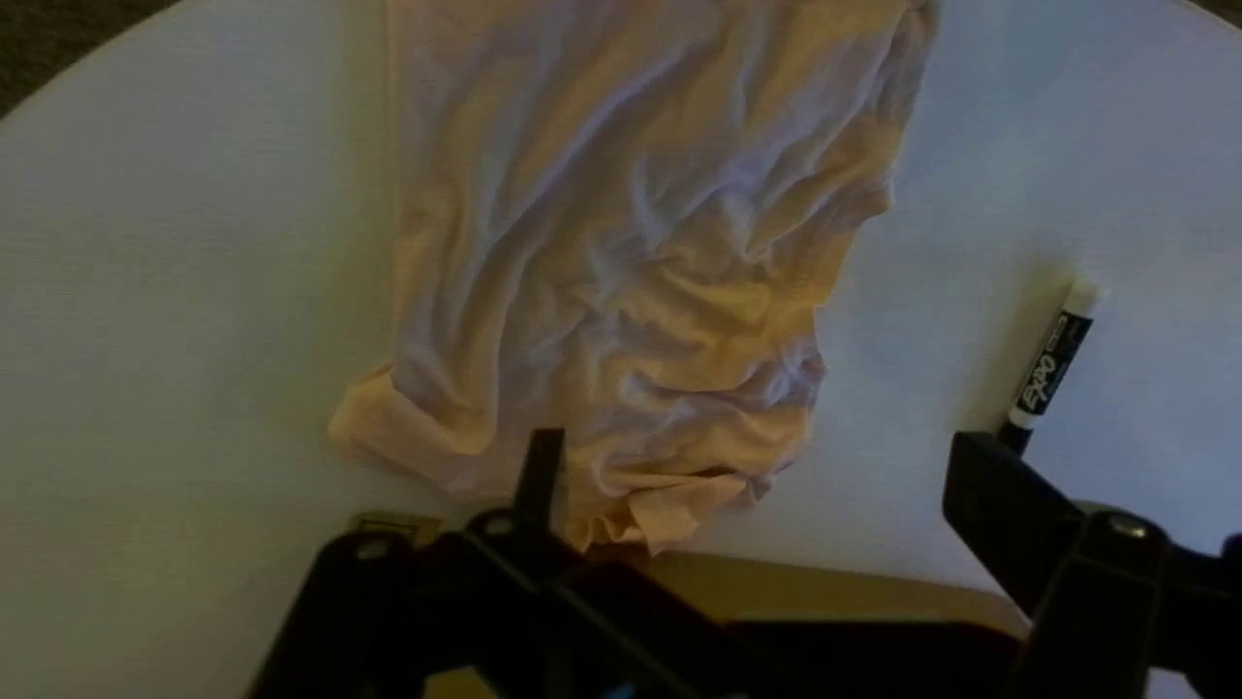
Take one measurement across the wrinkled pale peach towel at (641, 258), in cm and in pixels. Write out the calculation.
Real size ~ 25.7 cm
Edge pixels: (398, 224), (832, 285)
Size in pixels = sqrt((832 - 398)**2 + (285 - 224)**2) = 438 px
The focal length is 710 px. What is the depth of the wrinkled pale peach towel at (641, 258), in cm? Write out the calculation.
Distance = focal length * real size / size in pixels = 710 * 25.7 / 438 = 41.7 cm
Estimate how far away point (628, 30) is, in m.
0.370
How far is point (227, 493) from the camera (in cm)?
50.9
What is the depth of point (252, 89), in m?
0.394
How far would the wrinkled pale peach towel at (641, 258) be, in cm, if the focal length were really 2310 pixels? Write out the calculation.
Distance = focal length * real size / size in pixels = 2310 * 25.7 / 438 = 135.5 cm
